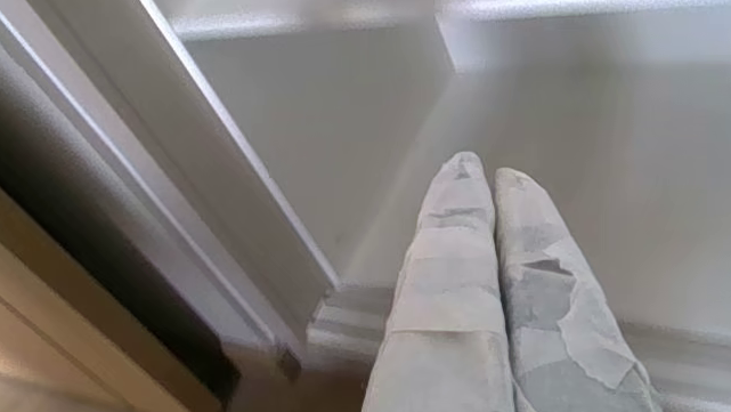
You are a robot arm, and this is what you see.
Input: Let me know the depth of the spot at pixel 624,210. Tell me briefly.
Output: Maybe 980 mm.
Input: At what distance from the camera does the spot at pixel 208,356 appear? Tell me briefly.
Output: Estimated at 1126 mm.
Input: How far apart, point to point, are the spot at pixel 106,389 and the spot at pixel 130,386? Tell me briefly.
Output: approx 83 mm
